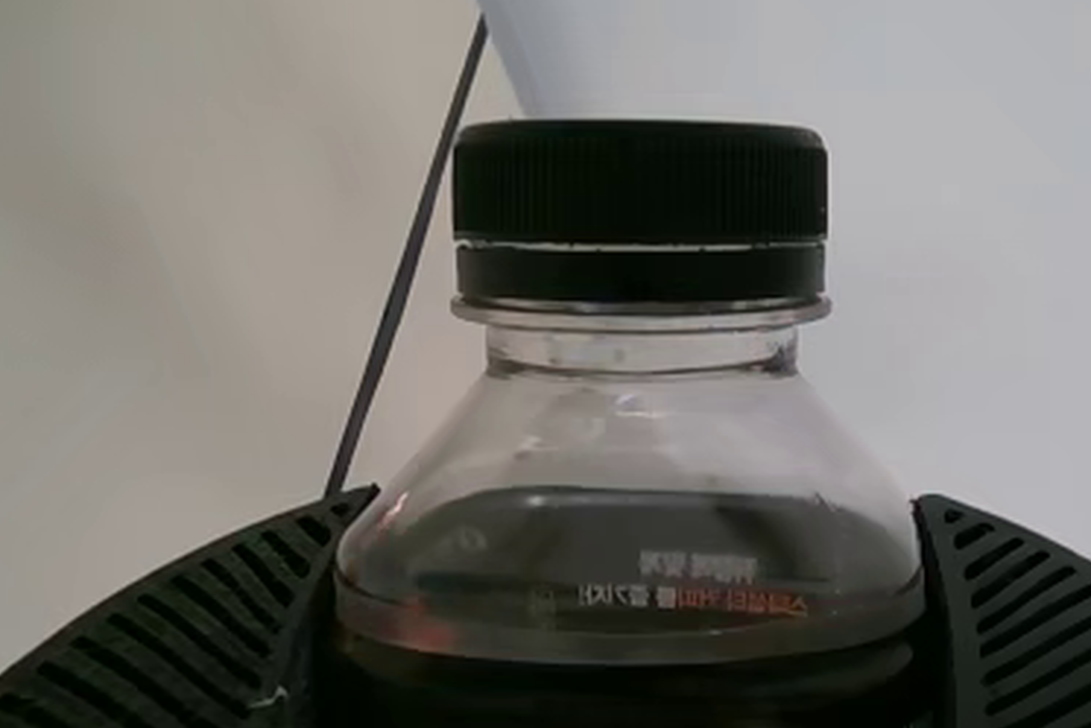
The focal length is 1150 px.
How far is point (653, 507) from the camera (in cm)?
10.2
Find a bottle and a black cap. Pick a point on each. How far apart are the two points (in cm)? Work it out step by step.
Bottle: at (624, 694), depth ≈ 9.5 cm
Black cap: at (571, 211), depth ≈ 10.2 cm
Offset across the image ≈ 4.2 cm
Depth offset = 10.2 − 9.5 = 0.7 cm
Distance = √(offset across the image² + depth offset²) = √(4.2² + 0.7²) = 4.3 cm
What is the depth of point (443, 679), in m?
0.10
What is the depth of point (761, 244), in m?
0.10
